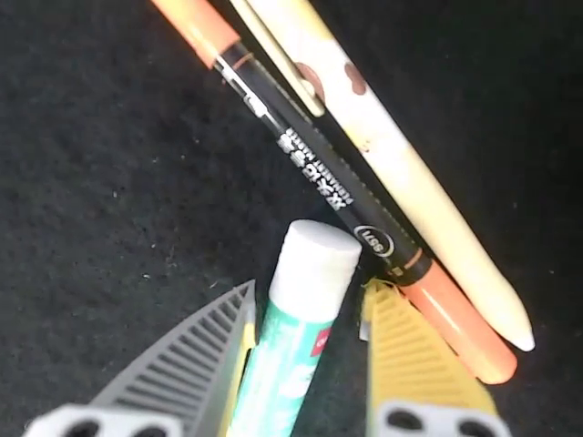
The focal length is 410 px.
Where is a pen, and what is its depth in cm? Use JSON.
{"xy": [417, 275], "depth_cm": 11.7}
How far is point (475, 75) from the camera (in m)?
0.110
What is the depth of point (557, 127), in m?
0.111
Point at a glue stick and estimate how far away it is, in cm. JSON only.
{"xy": [319, 255], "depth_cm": 11.0}
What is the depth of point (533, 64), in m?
0.107
